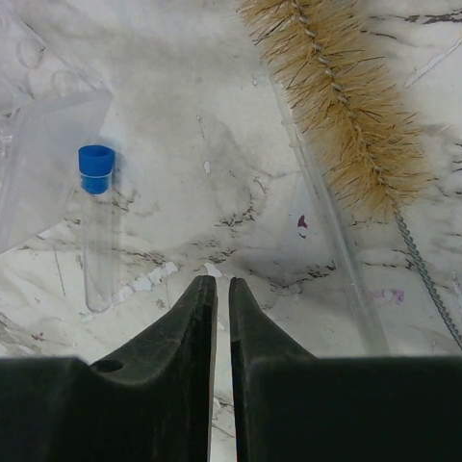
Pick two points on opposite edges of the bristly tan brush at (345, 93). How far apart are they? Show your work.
Physical span: about 2.9 cm
Edge pixels: (294, 119), (387, 72)
Span in pixels = sqrt((387 - 294)^2 + (119 - 72)^2) = 104 px
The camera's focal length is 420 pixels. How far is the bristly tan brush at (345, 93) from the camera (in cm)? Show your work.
Depth = focal length * physical span / span in pixels = 420 * 2.9 / 104 = 11.7 cm
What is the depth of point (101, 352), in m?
0.23
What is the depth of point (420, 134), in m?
0.11
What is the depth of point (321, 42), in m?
0.11
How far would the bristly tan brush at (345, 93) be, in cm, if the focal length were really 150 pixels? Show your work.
Depth = focal length * physical span / span in pixels = 150 * 2.9 / 104 = 4.2 cm
